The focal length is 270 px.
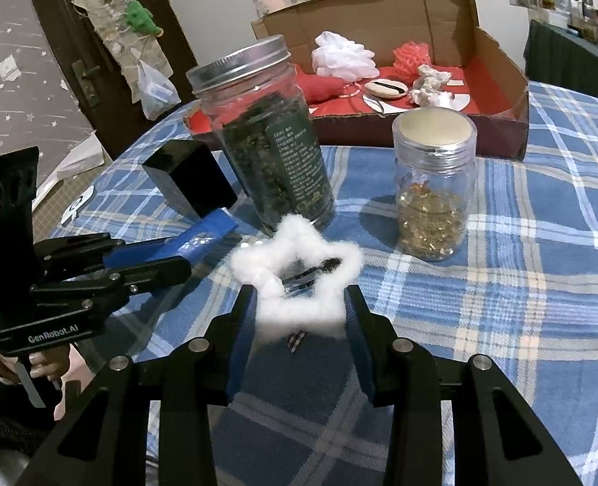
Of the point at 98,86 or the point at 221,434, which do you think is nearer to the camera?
the point at 221,434

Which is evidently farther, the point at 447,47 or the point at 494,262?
the point at 447,47

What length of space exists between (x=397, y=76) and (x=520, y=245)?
0.893ft

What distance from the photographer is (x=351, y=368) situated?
12.4 centimetres

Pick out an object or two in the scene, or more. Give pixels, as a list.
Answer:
- fluffy white star-shaped ring [296,282]
- white mesh puff [345,56]
- red mesh puff [411,56]

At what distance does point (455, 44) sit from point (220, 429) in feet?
1.67

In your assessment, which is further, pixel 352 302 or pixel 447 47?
pixel 447 47

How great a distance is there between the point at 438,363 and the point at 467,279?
7.8 cm

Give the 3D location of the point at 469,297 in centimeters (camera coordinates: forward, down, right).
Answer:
(12.3, 3.1, 9.0)

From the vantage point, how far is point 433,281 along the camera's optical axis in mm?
137

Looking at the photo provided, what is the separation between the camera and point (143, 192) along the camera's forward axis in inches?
12.76

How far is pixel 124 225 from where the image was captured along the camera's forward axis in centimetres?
28.3

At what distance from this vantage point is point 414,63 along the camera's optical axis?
262 millimetres

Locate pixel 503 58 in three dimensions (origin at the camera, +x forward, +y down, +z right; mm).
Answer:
(154, -166, 192)

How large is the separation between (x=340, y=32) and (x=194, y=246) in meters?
0.41

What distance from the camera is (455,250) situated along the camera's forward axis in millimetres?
143

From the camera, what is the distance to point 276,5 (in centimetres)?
88.5

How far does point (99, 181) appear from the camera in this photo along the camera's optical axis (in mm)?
442
